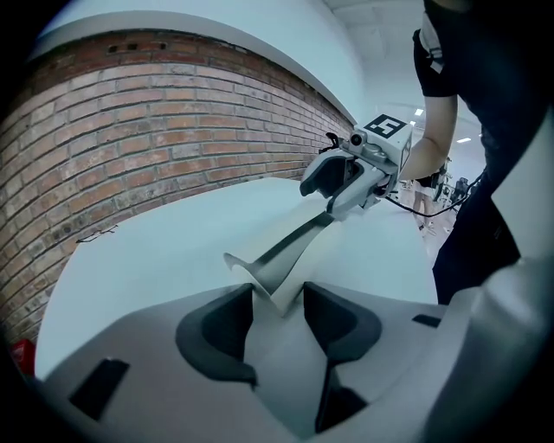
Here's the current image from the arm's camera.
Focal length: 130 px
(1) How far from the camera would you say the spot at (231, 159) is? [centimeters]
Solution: 57.4 cm.
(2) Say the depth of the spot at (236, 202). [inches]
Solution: The spot at (236, 202) sits about 13.6 in away.
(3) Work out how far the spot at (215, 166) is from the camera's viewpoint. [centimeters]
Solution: 53.0 cm from the camera.
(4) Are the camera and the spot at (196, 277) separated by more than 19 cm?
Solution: no
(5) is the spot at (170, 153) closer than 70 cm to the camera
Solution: yes
